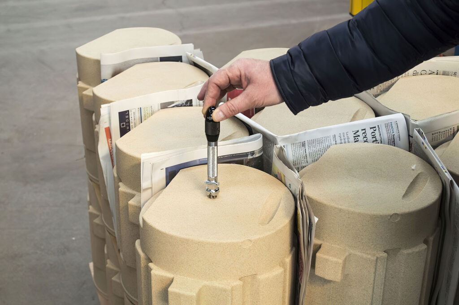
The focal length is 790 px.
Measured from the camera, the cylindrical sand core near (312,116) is 1.6 meters away.
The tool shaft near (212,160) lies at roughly 1.3 meters from the camera.
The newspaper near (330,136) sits 1.4 meters from the camera.
